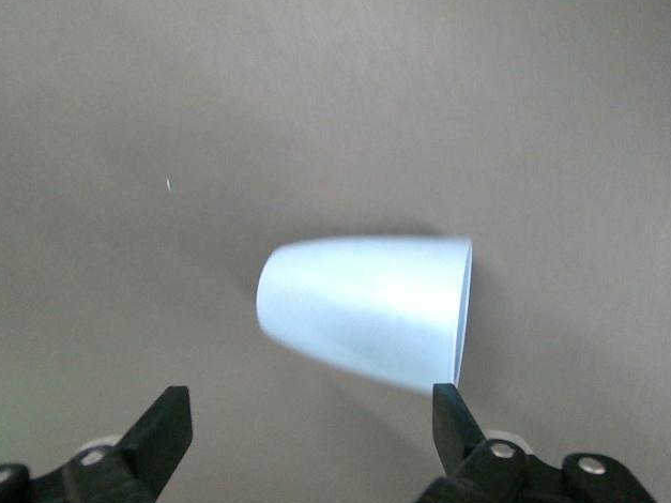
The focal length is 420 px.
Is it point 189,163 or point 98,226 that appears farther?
point 98,226

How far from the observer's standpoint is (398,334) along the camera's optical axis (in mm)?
197

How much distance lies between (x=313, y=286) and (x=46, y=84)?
261 millimetres

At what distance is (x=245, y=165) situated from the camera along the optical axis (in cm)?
27.2

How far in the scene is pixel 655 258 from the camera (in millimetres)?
216

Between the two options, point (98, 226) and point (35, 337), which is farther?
point (35, 337)

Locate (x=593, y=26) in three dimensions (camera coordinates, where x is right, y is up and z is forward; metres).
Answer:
(0.133, 0.116, 0.211)

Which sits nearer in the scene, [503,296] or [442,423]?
[442,423]

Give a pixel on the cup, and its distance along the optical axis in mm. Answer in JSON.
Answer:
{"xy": [369, 310], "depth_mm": 203}

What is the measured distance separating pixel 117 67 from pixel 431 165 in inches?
8.96

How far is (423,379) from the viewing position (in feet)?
0.66

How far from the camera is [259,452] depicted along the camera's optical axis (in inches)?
11.66

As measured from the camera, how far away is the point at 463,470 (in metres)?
0.10

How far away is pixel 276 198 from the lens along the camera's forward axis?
0.884 ft

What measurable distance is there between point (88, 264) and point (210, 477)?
0.612 ft

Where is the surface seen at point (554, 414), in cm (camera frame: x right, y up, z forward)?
(12.9, -9.6, 23.9)

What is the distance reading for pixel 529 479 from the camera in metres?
0.10

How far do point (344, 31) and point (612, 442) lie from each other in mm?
285
